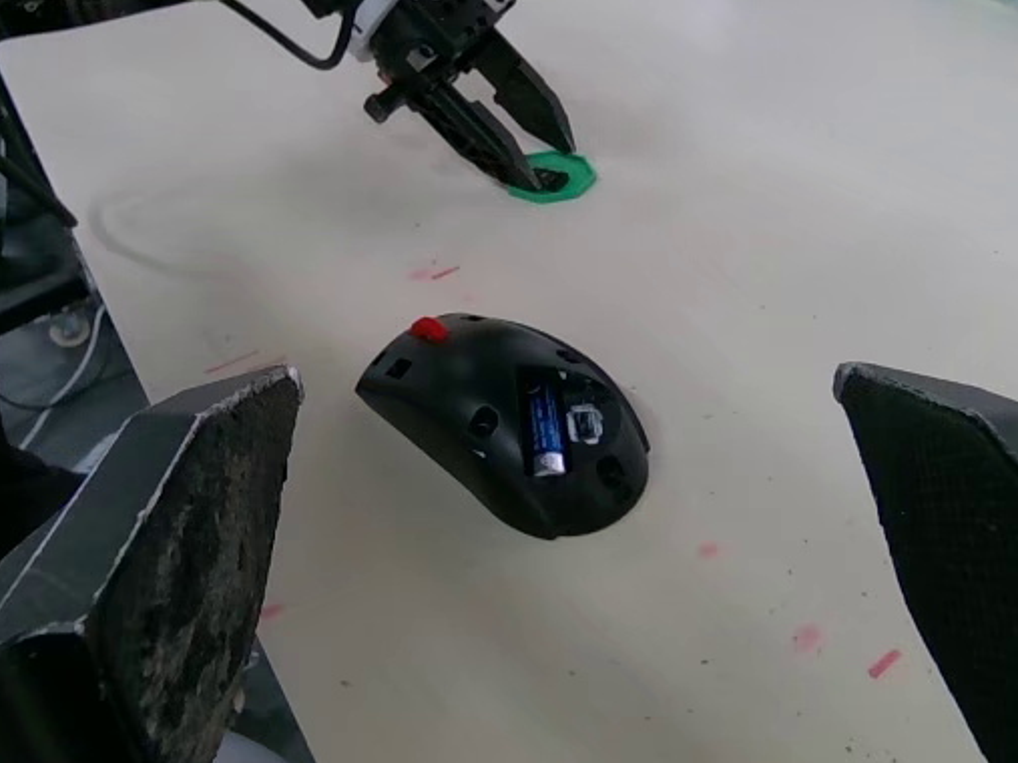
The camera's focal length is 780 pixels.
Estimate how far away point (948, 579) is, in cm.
7.9
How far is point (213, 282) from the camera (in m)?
0.360
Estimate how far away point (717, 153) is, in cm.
41.7
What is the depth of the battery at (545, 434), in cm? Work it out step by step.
Physical span ~ 3.1 cm
Edges: (544, 382), (547, 474)
Apparent span = sqrt((547 - 544)**2 + (474 - 382)**2) = 92 px
Distance from the camera = focal length * physical span / apparent span = 780 * 3.1 / 92 = 26.3 cm
